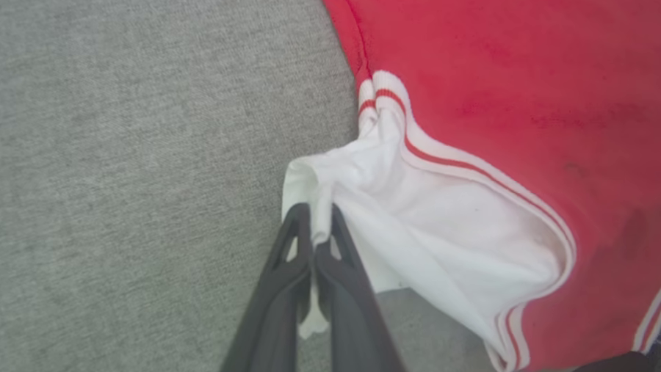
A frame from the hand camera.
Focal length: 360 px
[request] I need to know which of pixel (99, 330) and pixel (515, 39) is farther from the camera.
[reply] Pixel (515, 39)
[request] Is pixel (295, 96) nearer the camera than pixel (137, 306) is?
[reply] No
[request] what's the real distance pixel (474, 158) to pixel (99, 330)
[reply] 0.157 m
